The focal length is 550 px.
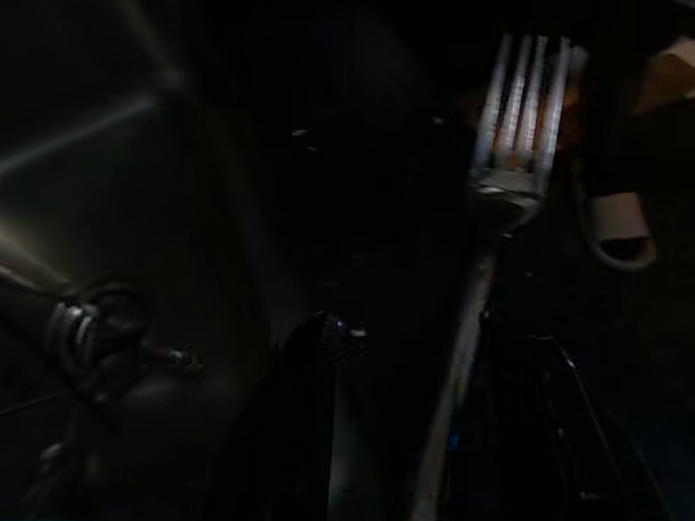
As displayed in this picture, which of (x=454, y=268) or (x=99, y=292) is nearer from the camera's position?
(x=454, y=268)

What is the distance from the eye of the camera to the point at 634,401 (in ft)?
0.41

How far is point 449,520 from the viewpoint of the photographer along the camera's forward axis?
0.10 meters

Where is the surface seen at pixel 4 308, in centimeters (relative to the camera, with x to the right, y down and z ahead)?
(-27.8, 3.9, 45.3)

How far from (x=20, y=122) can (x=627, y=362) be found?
50.8 centimetres

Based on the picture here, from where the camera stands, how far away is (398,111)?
0.592 feet

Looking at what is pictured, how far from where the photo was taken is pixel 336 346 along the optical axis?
97 mm

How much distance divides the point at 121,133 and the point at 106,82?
0.04 meters

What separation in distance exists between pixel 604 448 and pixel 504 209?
3.24 inches

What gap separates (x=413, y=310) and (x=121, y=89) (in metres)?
0.42

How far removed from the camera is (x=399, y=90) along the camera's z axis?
0.19 meters

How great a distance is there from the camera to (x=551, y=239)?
142mm

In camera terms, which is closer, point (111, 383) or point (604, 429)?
point (604, 429)

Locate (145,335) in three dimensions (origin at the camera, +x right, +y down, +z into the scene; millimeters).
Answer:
(-157, 59, 432)

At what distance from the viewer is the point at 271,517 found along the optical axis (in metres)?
0.07

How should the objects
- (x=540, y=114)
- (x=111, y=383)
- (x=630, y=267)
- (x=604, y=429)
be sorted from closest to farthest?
(x=604, y=429)
(x=540, y=114)
(x=111, y=383)
(x=630, y=267)

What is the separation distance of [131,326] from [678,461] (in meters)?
0.40

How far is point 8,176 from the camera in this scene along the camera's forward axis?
0.48 meters

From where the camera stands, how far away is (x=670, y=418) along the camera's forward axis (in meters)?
0.12

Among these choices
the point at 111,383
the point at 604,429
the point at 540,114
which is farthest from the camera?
the point at 111,383

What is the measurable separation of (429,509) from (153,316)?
14.54 inches

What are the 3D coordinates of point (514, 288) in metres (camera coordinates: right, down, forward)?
(0.043, 0.007, 0.140)

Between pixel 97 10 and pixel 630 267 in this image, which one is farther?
pixel 630 267
